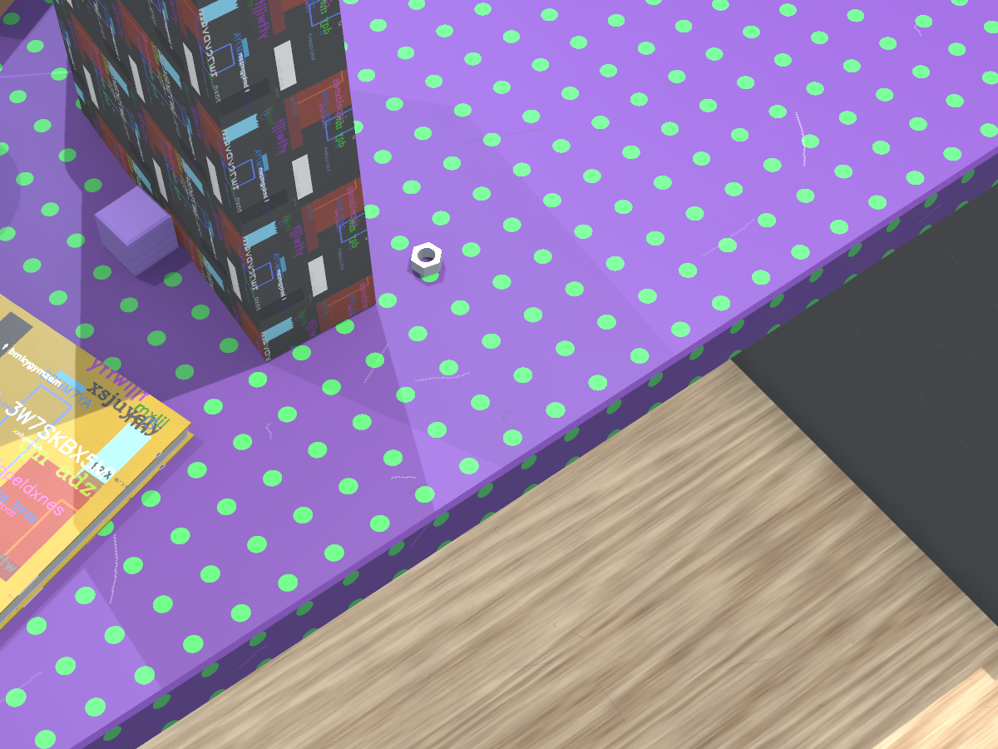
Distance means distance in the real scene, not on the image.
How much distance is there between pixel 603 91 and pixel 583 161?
1.76 inches

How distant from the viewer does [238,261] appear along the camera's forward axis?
0.99 meters

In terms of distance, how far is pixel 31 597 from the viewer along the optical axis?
0.97 meters

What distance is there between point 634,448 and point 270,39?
0.95 meters

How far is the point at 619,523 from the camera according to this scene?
1.76 metres

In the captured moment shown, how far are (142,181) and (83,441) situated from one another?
140 millimetres

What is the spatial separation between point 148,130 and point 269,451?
14.9cm

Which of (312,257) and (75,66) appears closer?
(312,257)

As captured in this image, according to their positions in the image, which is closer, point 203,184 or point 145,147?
point 203,184

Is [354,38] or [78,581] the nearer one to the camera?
[78,581]

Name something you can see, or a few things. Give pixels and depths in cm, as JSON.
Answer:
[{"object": "nut", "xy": [423, 253], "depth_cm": 106.1}]

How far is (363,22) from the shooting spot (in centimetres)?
114.7

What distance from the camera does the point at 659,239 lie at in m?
1.06

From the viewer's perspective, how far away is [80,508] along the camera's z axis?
0.98m

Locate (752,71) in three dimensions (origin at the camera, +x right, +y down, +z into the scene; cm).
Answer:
(12.1, -14.5, 112.1)

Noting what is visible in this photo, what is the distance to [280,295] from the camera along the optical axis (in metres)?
1.00

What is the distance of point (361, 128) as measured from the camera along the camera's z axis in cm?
110.8

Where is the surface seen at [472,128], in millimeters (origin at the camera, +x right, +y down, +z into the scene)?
(-12, -116, 1106)
